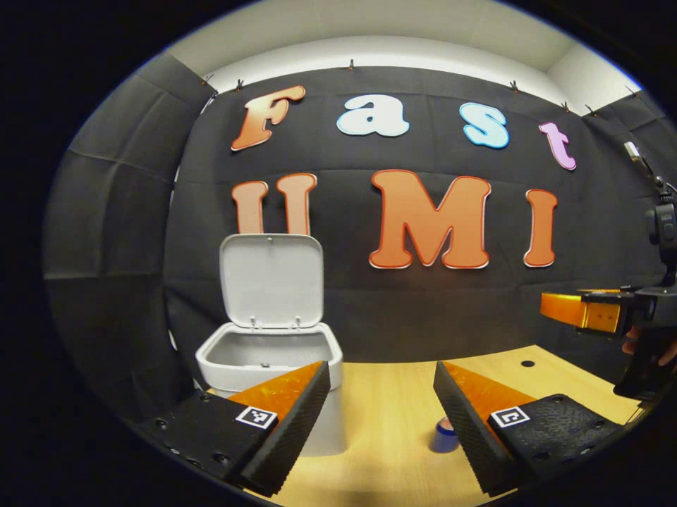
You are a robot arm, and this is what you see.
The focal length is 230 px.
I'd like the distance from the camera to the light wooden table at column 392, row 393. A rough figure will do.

Estimated at 53 centimeters.

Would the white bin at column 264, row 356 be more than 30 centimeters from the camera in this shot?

yes

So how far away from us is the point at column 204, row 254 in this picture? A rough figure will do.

The camera is 77 centimeters from the point at column 204, row 254.

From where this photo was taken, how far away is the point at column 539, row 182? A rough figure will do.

It's 55 centimeters away.

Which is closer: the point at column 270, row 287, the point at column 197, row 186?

The point at column 270, row 287.

